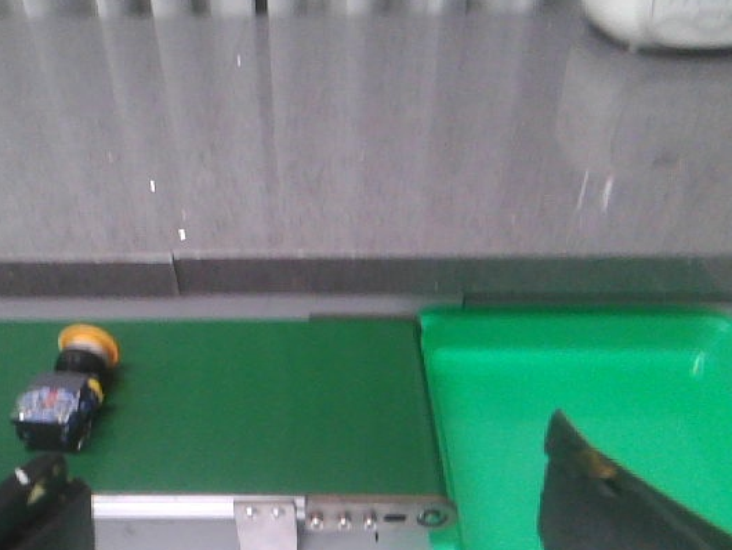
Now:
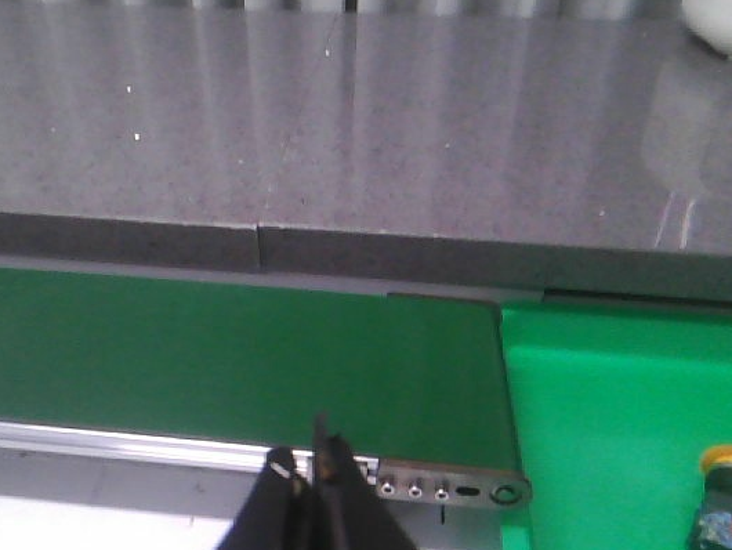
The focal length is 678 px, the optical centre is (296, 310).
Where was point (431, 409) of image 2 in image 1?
[356, 438]
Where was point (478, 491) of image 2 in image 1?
[405, 517]
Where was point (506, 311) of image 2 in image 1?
[427, 319]
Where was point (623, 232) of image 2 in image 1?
[534, 237]
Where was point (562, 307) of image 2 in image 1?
[482, 313]
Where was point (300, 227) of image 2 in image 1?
[216, 254]
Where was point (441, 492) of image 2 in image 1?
[369, 522]
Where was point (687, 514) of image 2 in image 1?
hidden
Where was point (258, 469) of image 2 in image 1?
[185, 517]
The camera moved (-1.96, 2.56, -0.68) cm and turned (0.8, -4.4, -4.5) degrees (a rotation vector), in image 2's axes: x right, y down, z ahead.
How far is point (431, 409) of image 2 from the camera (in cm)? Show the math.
Match in image 1: (356, 438)
Lens distortion: small
With the camera's turn undone = (356, 438) rotated by (-0.8, 4.4, 4.5) degrees = (398, 455)
Disparity in y = 455 - 409 = 46 px
Pixels from centre = 455 - 310 = 145 px
Depth = (focal length * move down - pixels from centre * move ahead) / disparity = (678 * 2.56 - 145 * (-0.68)) / 46 = (1735.68 - (-98.6)) / 46 = 1834.28 / 46 = 39.9 cm
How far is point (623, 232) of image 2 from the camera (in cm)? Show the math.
Match in image 1: (534, 237)
Lens distortion: small
With the camera's turn undone = (534, 237) rotated by (-0.8, 4.4, 4.5) degrees = (599, 266)
Disparity in y = 266 - 232 = 34 px
Pixels from centre = 266 - 310 = -44 px
Depth = (focal length * move down - pixels from centre * move ahead) / disparity = (678 * 2.56 - (-44) * (-0.68)) / 34 = (1735.68 - 29.92) / 34 = 1705.76 / 34 = 50.2 cm
